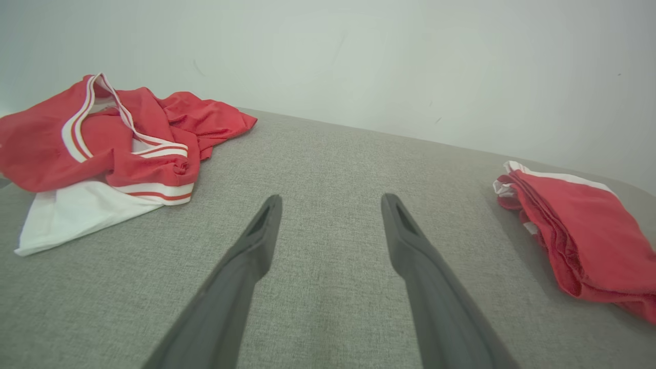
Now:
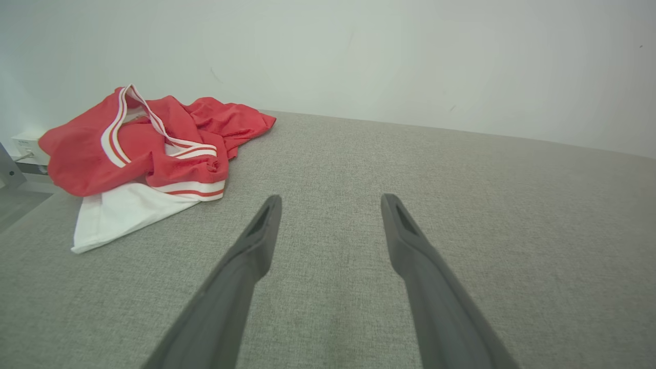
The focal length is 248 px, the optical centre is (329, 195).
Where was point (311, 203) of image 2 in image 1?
[285, 213]
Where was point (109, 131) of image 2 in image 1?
[73, 122]
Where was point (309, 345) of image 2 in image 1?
out of view
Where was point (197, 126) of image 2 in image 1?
[169, 122]
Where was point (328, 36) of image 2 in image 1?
[318, 38]
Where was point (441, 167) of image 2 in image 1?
[421, 182]
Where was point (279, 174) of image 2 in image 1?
[254, 179]
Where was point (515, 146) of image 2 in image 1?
[495, 164]
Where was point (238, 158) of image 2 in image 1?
[212, 159]
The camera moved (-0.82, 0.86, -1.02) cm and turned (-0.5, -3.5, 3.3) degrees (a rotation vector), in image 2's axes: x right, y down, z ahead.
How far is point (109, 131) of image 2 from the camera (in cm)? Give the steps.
In image 1: (73, 122)
Lens distortion: too large to triangulate
Estimated depth ≈ 27.0 cm
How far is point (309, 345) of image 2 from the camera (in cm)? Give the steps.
In image 1: out of view, so can't triangulate
Estimated depth ≈ 15.8 cm
